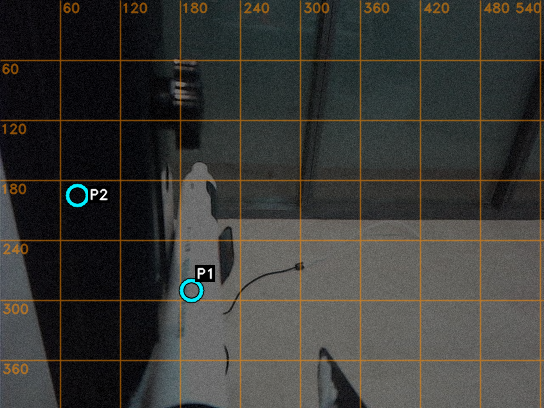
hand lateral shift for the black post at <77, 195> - Left by 0.038 m.
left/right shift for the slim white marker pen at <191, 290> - Left by 0.014 m.
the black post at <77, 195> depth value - 0.091 m.
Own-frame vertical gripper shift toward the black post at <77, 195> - Up.
